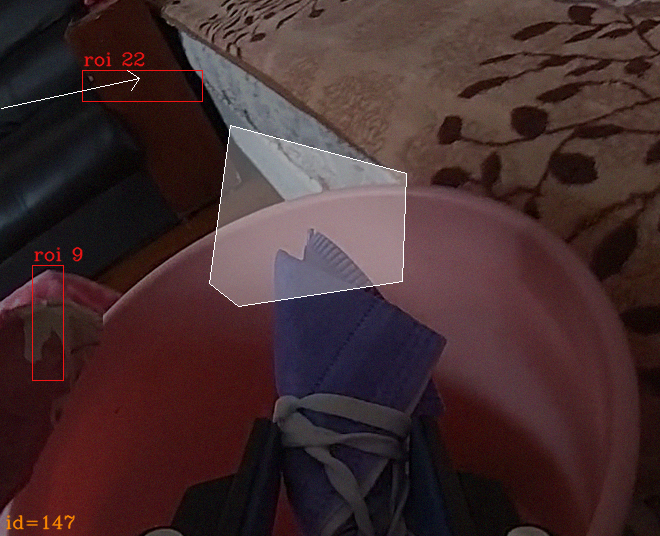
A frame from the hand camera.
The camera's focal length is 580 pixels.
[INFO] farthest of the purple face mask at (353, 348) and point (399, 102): point (399, 102)
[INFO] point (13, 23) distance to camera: 1387 mm
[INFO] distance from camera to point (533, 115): 275 mm
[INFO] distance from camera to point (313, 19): 538 mm
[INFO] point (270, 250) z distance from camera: 263 mm
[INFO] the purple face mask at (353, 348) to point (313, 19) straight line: 489 mm
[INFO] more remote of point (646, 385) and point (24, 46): point (24, 46)
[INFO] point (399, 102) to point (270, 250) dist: 155 mm
